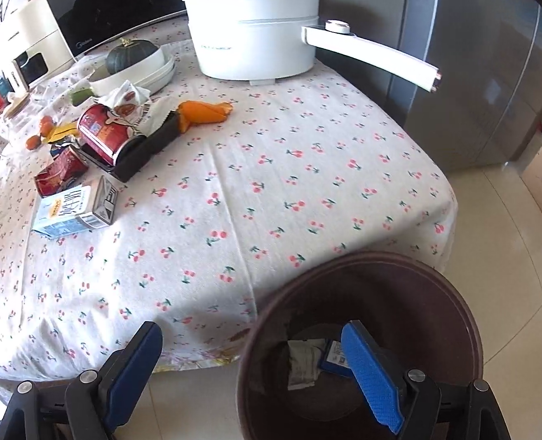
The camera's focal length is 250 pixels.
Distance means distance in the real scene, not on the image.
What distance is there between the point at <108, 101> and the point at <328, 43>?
distance from the point at <108, 101> to the point at <328, 43> is roughly 12.8 inches
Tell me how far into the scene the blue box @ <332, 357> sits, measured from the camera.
The blue box @ <332, 357> sits 16.2 inches from the camera.
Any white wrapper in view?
yep
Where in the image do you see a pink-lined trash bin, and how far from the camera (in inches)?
I don't see the pink-lined trash bin anywhere in the frame.
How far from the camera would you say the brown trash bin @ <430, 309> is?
The depth of the brown trash bin @ <430, 309> is 9.6 inches.
